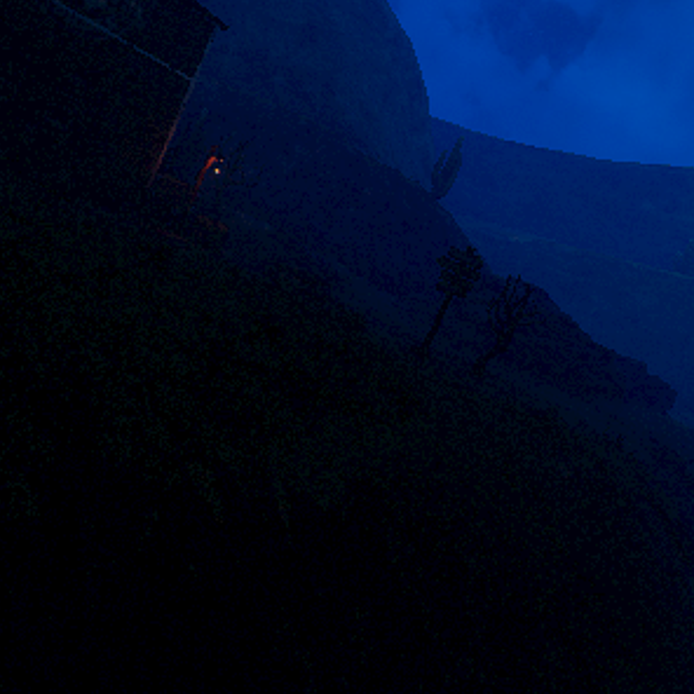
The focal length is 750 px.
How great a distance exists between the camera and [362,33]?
200 feet

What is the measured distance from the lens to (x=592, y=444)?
22151 millimetres

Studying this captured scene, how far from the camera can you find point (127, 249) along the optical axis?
15902 millimetres

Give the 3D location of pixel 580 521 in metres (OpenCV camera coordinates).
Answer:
(4.87, 3.71, 18.20)

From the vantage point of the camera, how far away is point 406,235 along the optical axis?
141 ft

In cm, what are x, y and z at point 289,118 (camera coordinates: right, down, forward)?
(-359, -1340, 4253)

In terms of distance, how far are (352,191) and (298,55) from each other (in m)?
17.1

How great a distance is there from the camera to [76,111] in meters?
22.0

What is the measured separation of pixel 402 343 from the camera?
2394cm

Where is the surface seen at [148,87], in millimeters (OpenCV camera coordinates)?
(-6643, -8653, 23426)

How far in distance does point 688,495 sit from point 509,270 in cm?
4748

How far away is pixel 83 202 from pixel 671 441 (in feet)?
83.5

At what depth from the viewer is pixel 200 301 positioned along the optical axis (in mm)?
15326

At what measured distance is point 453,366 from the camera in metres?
24.4

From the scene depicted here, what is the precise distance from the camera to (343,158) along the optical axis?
42.2m

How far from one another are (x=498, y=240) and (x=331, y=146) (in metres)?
43.5

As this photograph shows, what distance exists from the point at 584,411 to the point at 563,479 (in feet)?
41.5
